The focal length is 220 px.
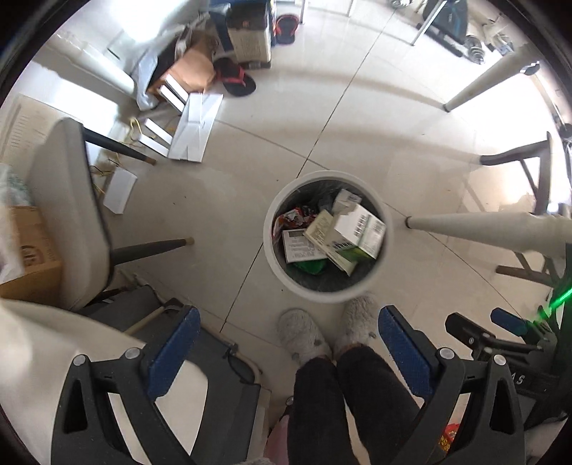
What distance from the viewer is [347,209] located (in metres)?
0.410

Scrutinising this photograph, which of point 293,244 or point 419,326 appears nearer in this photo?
point 293,244

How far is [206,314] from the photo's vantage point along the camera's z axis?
2.313ft

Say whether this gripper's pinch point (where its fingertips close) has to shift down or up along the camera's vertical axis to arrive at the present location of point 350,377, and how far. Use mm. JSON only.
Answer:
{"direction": "down", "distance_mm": 305}

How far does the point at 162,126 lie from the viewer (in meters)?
0.651

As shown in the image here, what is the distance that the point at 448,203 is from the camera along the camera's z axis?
2.150 feet

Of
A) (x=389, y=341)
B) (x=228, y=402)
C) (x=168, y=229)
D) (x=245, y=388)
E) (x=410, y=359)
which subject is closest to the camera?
(x=410, y=359)

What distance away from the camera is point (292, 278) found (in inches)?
16.95

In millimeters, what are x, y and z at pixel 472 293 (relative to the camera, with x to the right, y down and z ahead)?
(814, 221, 684)

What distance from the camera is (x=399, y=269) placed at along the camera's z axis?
2.235 feet

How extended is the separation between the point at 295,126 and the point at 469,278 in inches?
36.11

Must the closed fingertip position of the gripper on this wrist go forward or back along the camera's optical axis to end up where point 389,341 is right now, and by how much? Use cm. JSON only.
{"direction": "back", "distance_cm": 3.3}

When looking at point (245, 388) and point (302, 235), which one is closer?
point (302, 235)

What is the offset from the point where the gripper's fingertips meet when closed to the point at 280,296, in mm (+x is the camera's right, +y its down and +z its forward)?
(-21, 137, 564)

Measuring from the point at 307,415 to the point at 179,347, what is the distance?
0.418 m

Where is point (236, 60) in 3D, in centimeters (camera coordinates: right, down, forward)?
(-18.5, -66.9, 57.9)

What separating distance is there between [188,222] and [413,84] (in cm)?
103.6

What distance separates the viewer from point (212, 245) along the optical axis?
0.685m

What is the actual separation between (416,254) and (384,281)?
0.154m

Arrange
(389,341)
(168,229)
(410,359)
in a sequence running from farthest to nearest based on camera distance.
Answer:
(168,229) → (389,341) → (410,359)

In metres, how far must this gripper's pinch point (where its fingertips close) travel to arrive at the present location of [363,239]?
0.289

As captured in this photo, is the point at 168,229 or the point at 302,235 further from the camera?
the point at 168,229

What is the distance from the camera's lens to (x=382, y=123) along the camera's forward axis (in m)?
0.637

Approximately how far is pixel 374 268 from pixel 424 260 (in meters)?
0.410

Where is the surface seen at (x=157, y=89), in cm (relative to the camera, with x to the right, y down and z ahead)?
(-42.8, -50.6, 49.4)

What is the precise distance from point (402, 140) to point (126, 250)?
2.866 feet

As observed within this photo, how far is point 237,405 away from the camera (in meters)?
0.465
